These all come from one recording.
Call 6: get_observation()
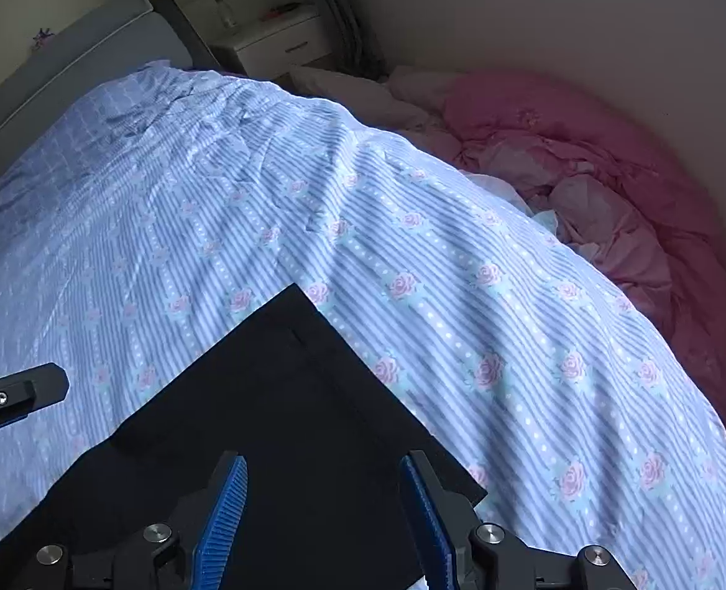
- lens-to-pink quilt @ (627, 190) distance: 66.7 cm
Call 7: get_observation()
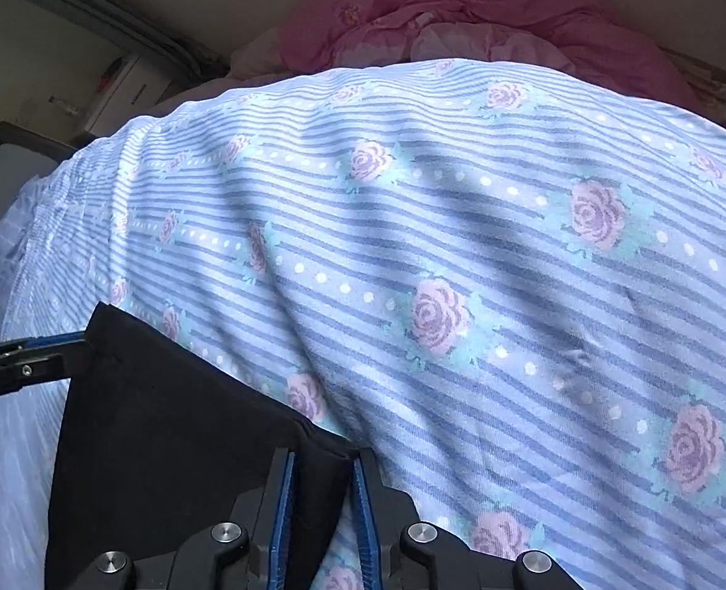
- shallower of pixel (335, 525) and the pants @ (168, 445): Pixel (335, 525)
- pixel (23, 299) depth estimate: 44.2 cm
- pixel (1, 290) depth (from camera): 66.7 cm
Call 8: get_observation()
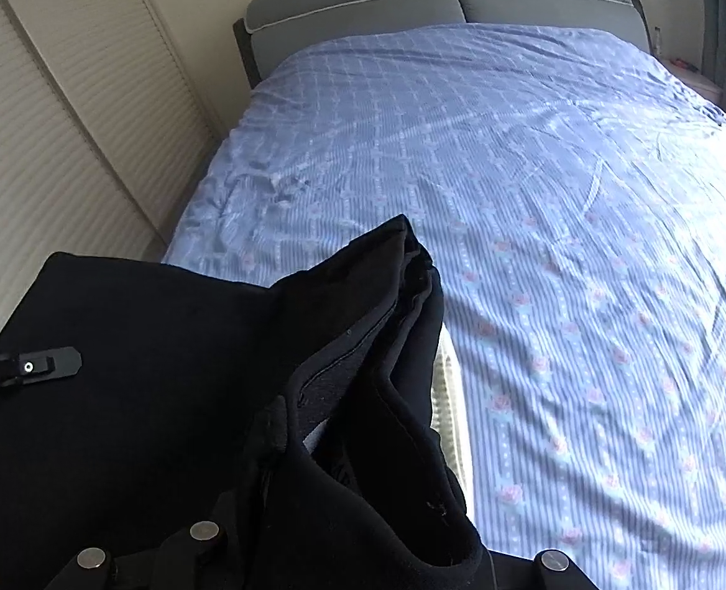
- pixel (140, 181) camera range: 120.2 cm
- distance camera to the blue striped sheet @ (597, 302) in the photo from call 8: 37.9 cm
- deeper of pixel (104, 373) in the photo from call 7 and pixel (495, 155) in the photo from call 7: Pixel (104, 373) in the photo from call 7
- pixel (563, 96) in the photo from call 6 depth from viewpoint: 79.5 cm
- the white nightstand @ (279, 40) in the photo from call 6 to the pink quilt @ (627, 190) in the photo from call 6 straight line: 136.6 cm
